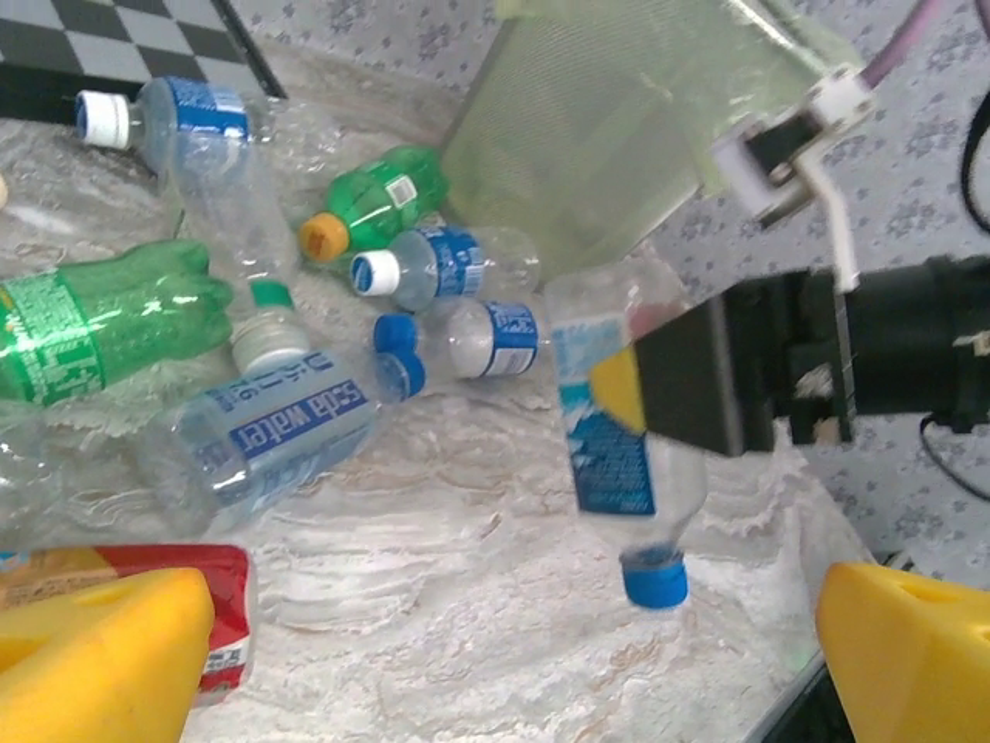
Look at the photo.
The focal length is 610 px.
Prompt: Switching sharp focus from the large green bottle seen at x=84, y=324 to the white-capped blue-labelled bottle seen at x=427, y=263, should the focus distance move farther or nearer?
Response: farther

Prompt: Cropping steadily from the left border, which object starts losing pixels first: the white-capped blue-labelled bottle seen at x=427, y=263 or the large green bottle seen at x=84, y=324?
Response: the large green bottle

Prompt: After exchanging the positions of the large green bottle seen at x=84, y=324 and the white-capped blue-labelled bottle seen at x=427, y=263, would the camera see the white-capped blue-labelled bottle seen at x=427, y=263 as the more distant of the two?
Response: no

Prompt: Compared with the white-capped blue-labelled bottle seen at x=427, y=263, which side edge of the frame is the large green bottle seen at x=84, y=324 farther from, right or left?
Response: right

